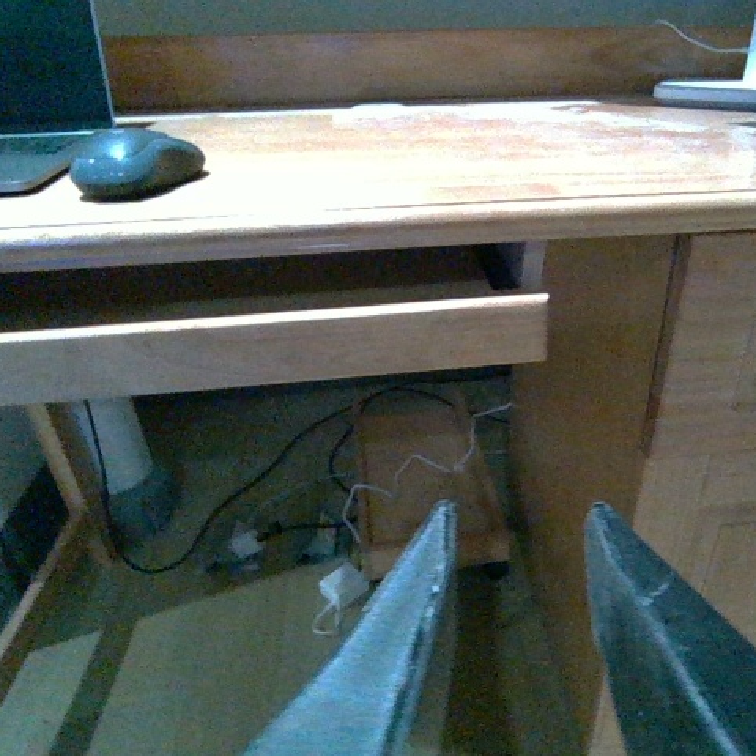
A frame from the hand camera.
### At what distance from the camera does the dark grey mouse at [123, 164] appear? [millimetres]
Somewhere near 395 mm.

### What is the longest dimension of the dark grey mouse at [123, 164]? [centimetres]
My estimate is 8.5 cm.

